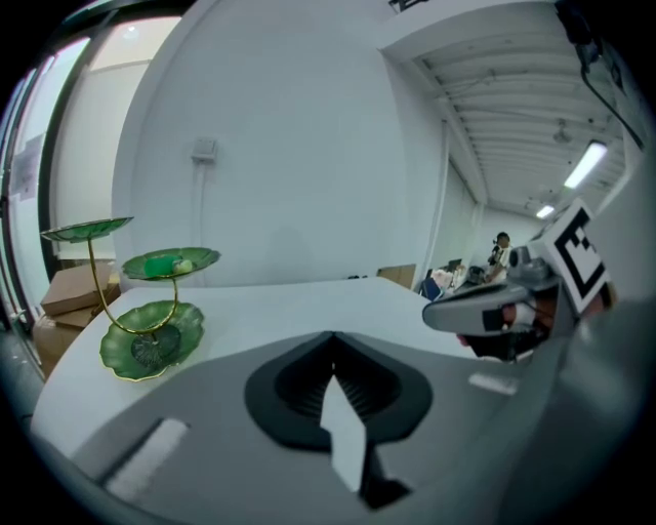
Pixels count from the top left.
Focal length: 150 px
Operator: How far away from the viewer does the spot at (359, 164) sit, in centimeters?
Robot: 79.5 centimeters.
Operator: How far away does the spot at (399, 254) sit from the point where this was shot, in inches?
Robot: 49.7 inches.
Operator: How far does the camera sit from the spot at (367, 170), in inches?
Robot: 33.0 inches.
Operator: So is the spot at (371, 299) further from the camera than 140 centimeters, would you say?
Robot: No.
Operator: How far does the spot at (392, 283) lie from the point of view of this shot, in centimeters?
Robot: 78.4 centimeters.
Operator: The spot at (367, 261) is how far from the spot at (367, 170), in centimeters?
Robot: 58.7 centimeters.
